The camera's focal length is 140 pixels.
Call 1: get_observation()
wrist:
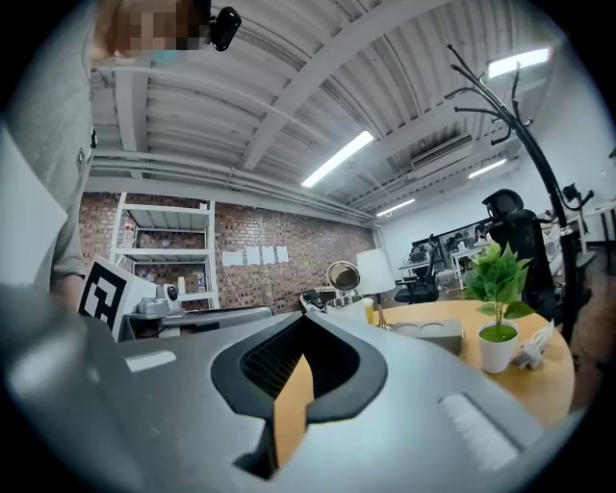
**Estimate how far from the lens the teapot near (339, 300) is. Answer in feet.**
1.7

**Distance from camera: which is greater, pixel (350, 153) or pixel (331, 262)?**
pixel (331, 262)

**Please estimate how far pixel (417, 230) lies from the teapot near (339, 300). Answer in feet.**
16.8

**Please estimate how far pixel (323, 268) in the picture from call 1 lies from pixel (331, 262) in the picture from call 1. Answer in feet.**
1.1

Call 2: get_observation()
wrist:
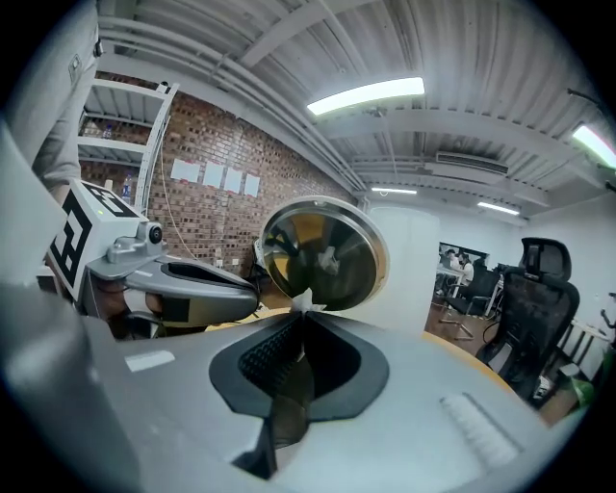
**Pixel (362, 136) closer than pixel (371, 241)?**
No

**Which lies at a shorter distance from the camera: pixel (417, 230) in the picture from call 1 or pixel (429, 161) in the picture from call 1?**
pixel (429, 161) in the picture from call 1

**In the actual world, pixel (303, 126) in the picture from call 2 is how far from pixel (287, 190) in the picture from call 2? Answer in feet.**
3.7

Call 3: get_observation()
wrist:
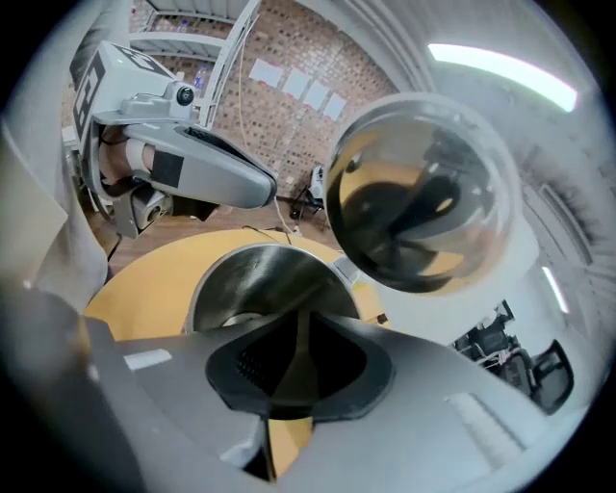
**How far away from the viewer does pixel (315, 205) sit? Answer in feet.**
6.2

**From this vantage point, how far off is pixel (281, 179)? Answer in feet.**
6.5

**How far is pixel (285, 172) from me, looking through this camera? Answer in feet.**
6.3

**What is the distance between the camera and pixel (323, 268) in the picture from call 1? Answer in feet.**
10.5

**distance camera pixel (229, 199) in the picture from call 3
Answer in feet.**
0.3

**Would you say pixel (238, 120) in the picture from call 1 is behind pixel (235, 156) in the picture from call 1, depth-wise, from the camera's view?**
No

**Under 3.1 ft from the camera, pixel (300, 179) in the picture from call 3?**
No

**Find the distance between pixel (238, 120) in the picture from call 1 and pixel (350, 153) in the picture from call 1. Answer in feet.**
4.9

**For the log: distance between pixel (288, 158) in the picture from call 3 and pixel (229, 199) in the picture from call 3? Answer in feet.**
6.7

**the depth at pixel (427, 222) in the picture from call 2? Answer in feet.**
0.5

